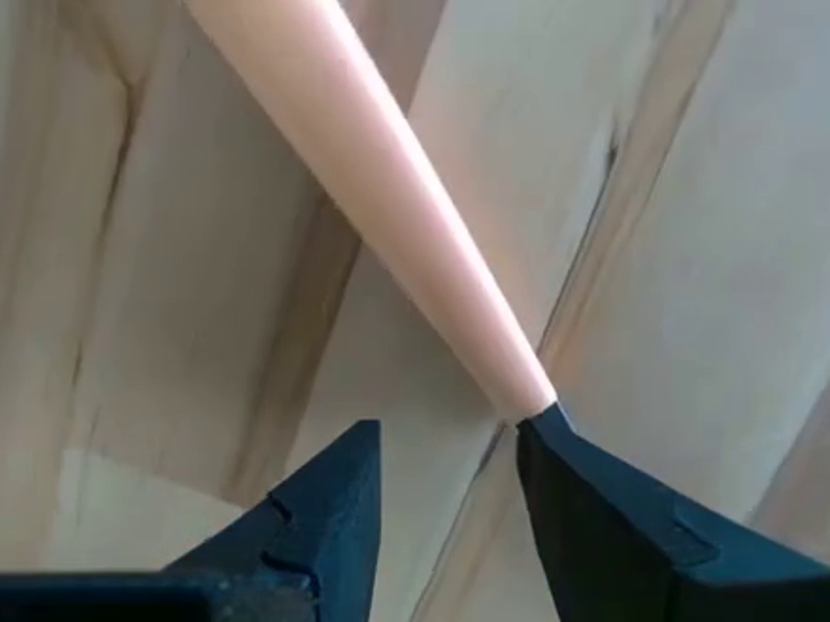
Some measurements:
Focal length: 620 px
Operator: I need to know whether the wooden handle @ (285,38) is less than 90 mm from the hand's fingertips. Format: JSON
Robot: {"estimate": true}
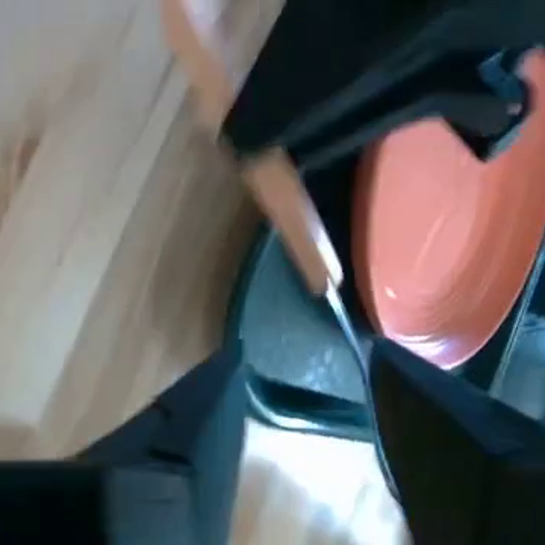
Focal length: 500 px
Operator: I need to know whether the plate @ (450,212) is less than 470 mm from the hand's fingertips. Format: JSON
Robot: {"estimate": true}
